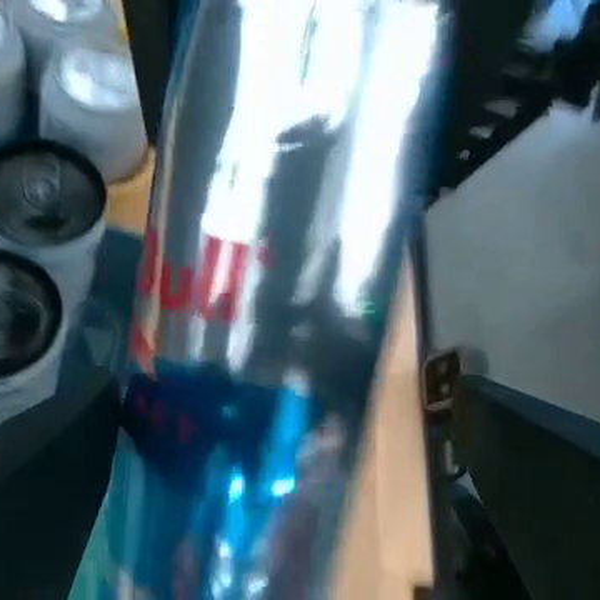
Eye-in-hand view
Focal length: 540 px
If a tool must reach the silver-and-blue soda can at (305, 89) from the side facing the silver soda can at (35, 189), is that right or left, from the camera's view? left
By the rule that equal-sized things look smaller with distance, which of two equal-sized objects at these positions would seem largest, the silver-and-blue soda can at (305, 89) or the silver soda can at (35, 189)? the silver-and-blue soda can
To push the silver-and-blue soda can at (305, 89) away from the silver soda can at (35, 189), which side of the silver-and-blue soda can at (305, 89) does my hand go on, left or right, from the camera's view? left
